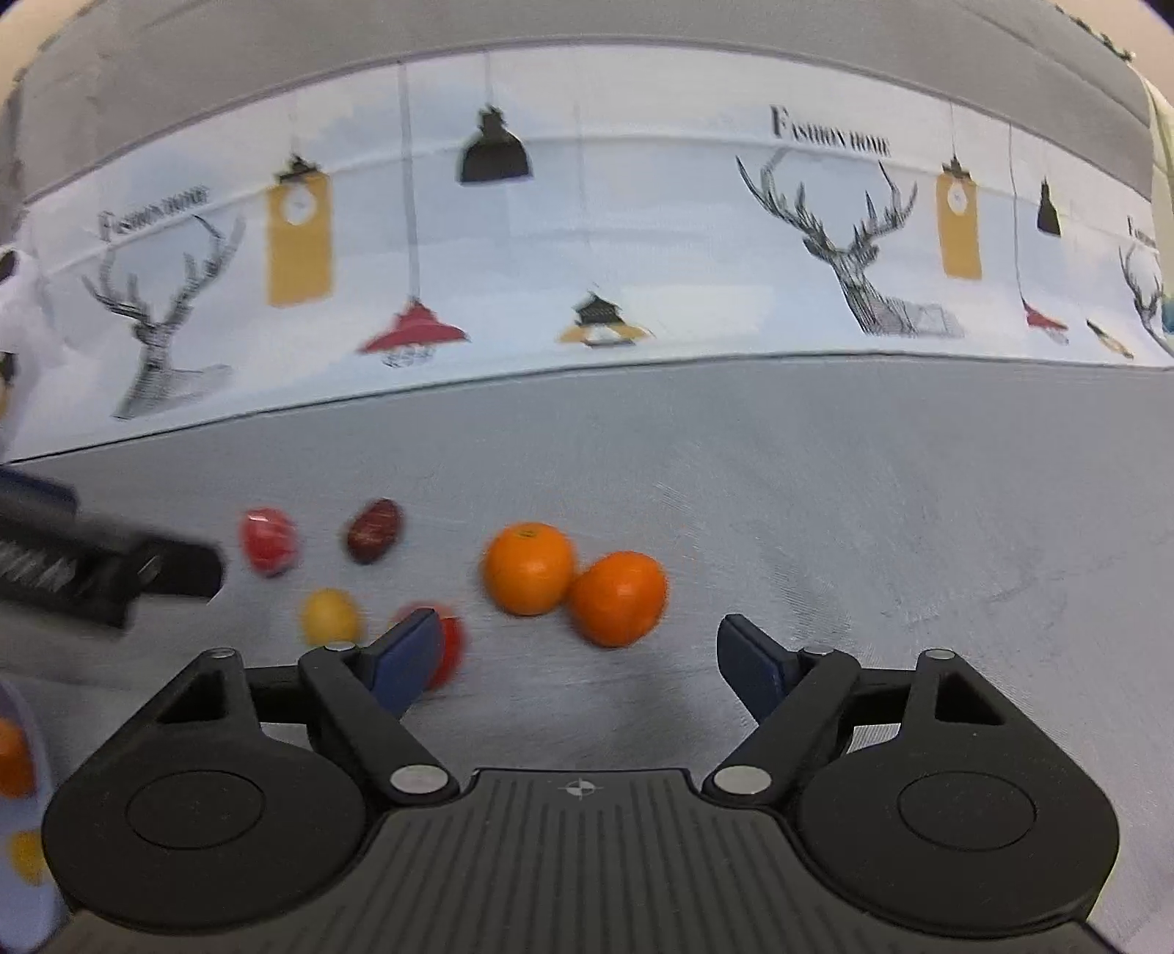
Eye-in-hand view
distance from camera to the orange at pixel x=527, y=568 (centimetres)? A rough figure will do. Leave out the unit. 21
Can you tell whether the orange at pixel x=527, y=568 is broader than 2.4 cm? Yes
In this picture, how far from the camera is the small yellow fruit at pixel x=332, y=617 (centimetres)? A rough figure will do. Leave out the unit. 20
